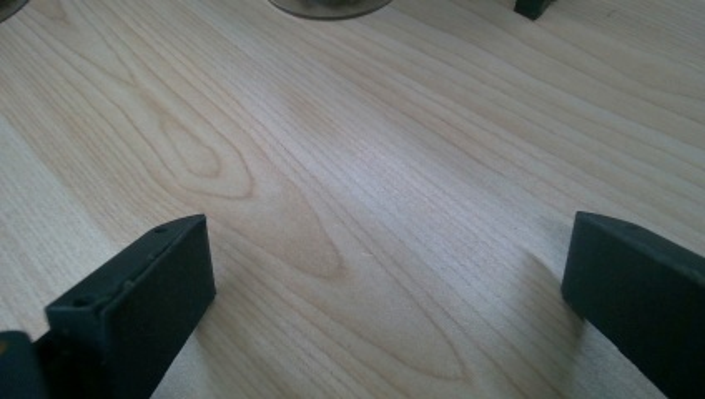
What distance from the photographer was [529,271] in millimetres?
98

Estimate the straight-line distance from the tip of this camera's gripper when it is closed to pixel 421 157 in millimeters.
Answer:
24

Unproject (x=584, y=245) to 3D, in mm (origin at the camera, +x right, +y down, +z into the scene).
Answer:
(50, 10, 77)

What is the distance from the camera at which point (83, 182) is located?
0.111 meters

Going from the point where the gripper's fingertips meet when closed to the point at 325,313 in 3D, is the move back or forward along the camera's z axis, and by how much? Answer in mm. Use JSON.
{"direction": "back", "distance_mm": 19}

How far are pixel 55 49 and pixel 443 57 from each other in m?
0.148

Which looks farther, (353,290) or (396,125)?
(396,125)

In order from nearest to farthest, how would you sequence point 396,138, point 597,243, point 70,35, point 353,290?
point 597,243 < point 353,290 < point 396,138 < point 70,35

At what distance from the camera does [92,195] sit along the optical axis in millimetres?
109

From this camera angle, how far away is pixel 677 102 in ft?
0.409

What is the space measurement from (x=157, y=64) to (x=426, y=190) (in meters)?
0.110

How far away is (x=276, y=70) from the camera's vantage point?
0.132 meters

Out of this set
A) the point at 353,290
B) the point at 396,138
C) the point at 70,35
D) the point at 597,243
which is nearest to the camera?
the point at 597,243

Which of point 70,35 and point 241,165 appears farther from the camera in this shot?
point 70,35

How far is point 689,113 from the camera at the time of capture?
12.2cm

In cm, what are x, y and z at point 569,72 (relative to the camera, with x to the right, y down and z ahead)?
(8.0, -4.7, 13.1)

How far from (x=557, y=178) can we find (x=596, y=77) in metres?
0.049

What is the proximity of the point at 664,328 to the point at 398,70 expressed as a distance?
0.105 meters

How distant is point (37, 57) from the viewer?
13.6 centimetres

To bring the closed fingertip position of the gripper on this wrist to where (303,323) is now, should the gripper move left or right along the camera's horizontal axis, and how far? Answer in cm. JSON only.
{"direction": "left", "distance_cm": 2.1}

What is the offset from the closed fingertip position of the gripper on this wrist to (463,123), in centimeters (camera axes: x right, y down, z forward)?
(2.8, -3.2, 0.8)

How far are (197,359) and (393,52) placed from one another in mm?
119

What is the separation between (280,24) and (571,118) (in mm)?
114

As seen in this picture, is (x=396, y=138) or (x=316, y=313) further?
(x=396, y=138)

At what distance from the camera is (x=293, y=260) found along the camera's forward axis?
10.0cm

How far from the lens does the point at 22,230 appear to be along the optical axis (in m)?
0.104

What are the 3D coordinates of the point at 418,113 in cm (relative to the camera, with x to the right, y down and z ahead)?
(2.3, -2.9, 12.3)
